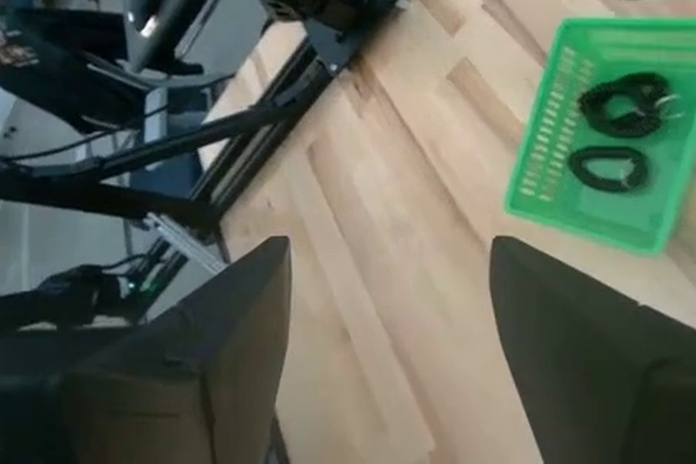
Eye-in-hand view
[request] Tell me whether the green basket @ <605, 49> is left or right of the end effector.
[reply] That's right.
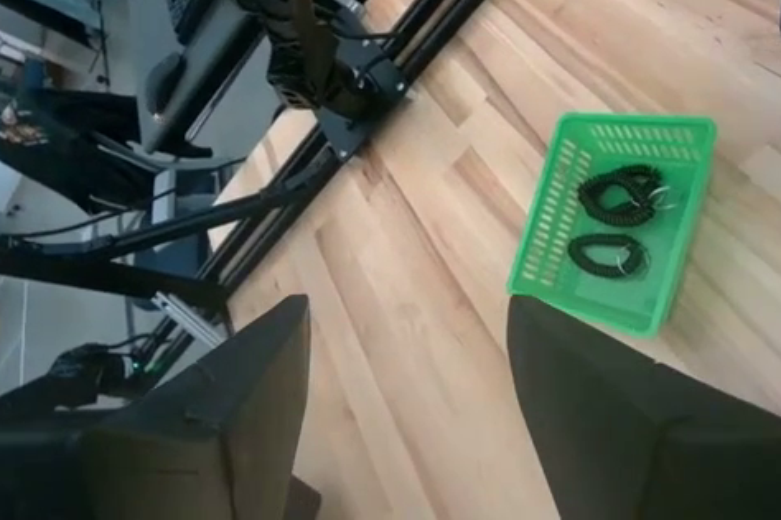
[request] Tell me whether the black spring keychain @ <636, 176> is left or right of the end effector.
[reply] That's right.
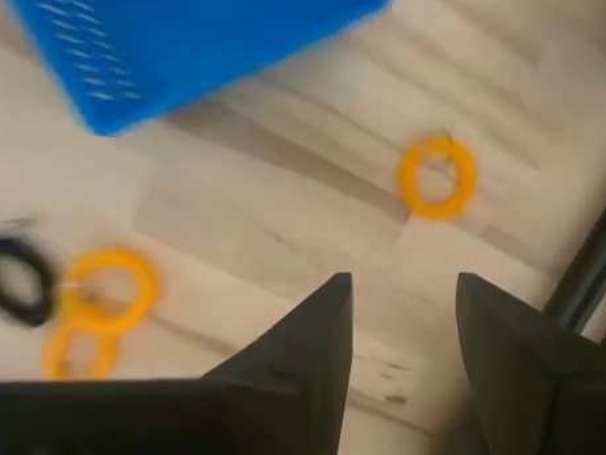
[request] Tell me whether the blue slotted plastic basket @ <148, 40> is left or right of the end effector.
[reply] That's left.
